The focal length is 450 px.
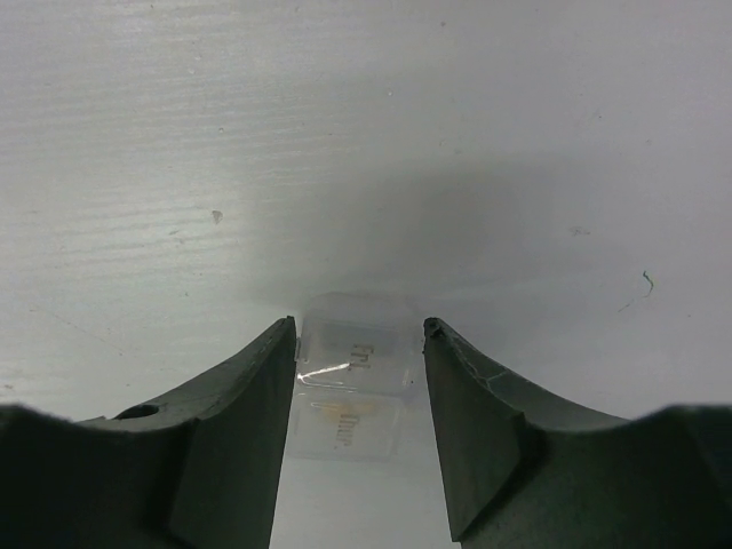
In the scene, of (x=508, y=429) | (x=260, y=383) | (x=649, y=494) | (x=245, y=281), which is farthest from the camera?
(x=245, y=281)

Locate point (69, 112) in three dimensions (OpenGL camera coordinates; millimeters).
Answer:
(-88, 49, -132)

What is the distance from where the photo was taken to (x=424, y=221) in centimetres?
15.2

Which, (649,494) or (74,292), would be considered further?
(74,292)

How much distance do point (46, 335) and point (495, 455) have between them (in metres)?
0.159

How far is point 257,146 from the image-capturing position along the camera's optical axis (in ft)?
0.457

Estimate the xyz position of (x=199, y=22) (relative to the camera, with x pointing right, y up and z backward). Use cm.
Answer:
(-4.7, 7.2, -12.6)

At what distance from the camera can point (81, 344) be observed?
158mm

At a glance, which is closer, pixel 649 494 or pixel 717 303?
pixel 649 494

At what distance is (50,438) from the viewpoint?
0.121 feet

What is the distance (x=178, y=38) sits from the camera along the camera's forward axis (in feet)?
0.417

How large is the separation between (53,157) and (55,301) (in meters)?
0.049

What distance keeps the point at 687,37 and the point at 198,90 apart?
0.497 ft

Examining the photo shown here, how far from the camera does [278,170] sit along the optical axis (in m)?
0.142

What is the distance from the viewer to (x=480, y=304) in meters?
0.165

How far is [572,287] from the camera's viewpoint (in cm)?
16.6

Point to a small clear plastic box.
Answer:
[352, 379]

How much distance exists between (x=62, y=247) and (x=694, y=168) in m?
0.216
